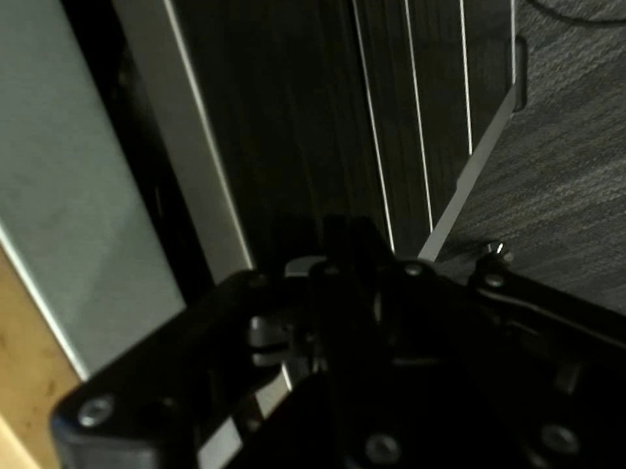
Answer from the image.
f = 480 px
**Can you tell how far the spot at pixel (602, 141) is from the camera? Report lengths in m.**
0.972 m

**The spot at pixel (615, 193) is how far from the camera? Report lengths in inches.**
39.7 in

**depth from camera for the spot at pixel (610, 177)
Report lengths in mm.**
998 mm

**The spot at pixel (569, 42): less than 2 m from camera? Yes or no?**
yes

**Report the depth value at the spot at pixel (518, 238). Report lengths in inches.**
45.2 in

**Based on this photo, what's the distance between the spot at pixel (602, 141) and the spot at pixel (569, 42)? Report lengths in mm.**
205 mm

